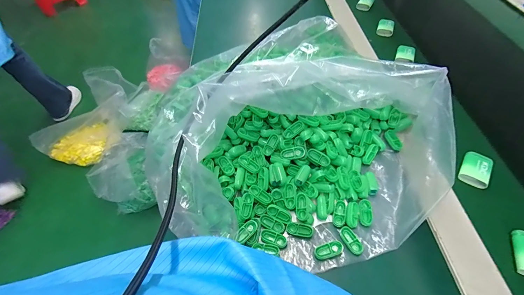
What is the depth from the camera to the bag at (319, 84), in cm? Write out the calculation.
Edge pixels: (145, 145), (454, 143)
Actual span parallel to the image plane: about 38.4 cm
Span in the image = sqrt((454 - 145)^2 + (145 - 143)^2) = 309 px
Focal length: about 260 px
Distance from the camera = focal length * actual span / span in the image = 260 * 38.4 / 309 = 32.3 cm
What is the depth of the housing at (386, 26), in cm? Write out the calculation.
Edge pixels: (376, 28), (394, 28)
Actual span parallel to the image plane: about 4.1 cm
Span in the image = 394 - 376 = 18 px
Distance from the camera = focal length * actual span / span in the image = 260 * 4.1 / 18 = 59.2 cm
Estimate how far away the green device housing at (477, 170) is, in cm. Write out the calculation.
Edge pixels: (482, 154), (471, 185)
Actual span parallel to the image plane: about 4.7 cm
Span in the image = sqrt((482 - 471)^2 + (185 - 154)^2) = 33 px
Distance from the camera = focal length * actual span / span in the image = 260 * 4.7 / 33 = 37.0 cm
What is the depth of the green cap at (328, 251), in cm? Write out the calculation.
Edge pixels: (313, 255), (343, 246)
Actual span parallel to the image plane: about 3.7 cm
Span in the image = sqrt((343 - 313)^2 + (255 - 246)^2) = 31 px
Distance from the camera = focal length * actual span / span in the image = 260 * 3.7 / 31 = 31.0 cm
